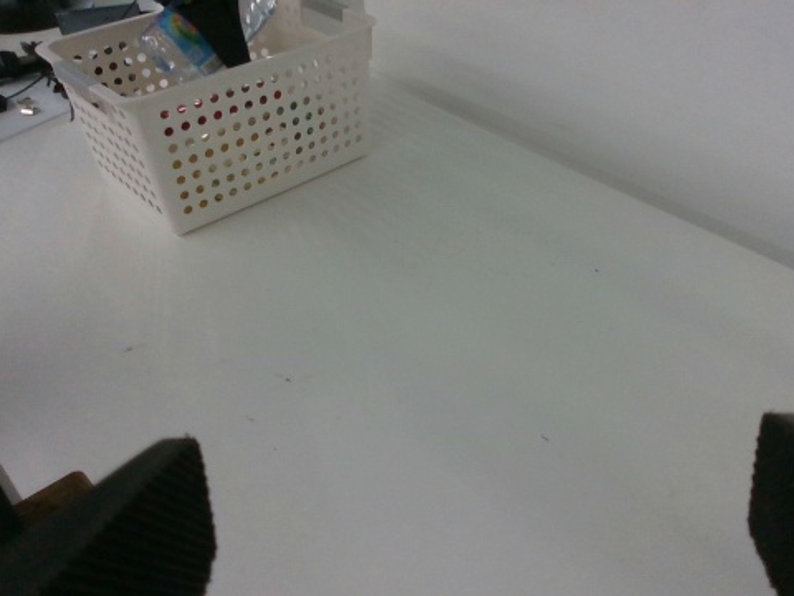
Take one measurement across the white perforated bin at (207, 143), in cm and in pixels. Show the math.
Actual span ≈ 29.0 cm
Edge pixels: (92, 148), (371, 31)
Apparent span = sqrt((371 - 92)^2 + (148 - 31)^2) = 303 px
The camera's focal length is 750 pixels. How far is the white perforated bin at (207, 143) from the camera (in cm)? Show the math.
Depth = focal length * actual span / apparent span = 750 * 29.0 / 303 = 71.8 cm
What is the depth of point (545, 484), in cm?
48.4
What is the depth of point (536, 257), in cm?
66.9
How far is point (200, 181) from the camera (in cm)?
68.0
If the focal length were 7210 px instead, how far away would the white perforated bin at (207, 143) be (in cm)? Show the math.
Depth = focal length * actual span / apparent span = 7210 * 29.0 / 303 = 690.1 cm
